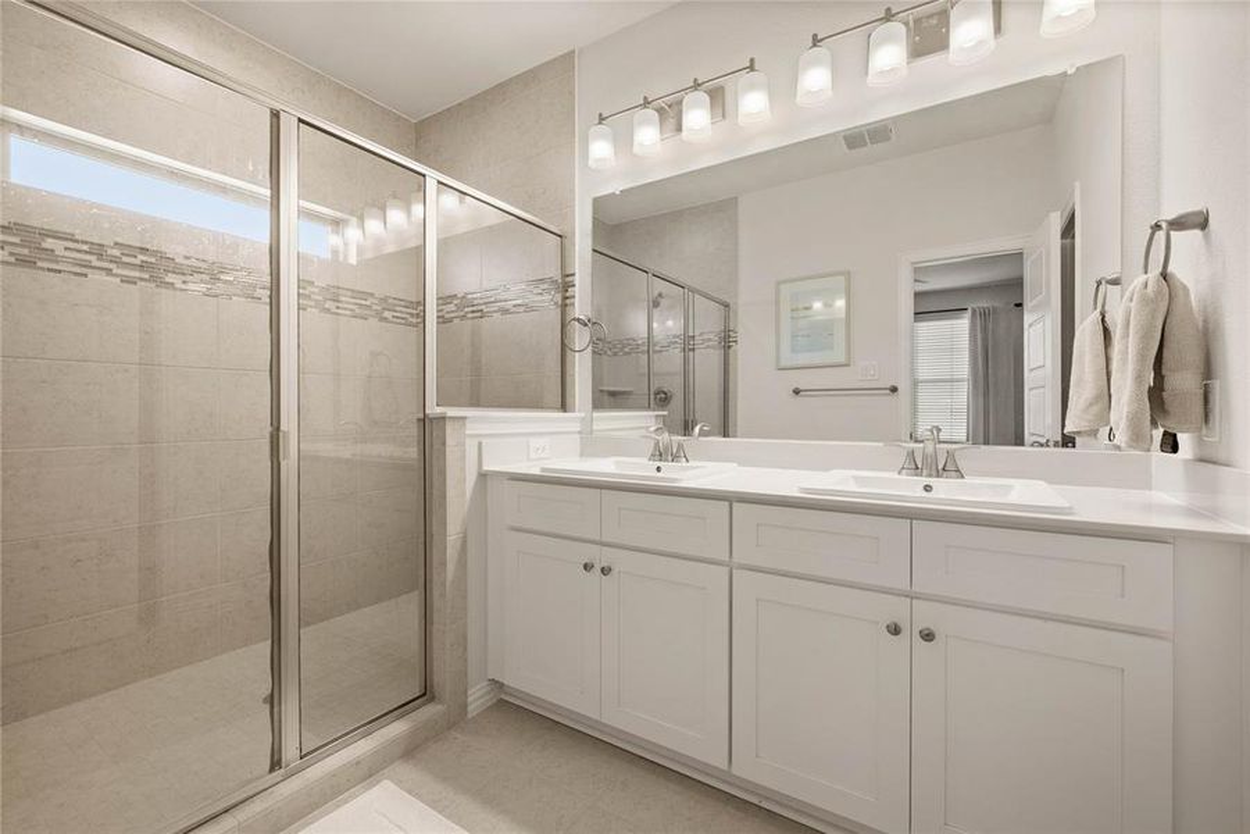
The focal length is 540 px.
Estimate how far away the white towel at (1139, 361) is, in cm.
114.6
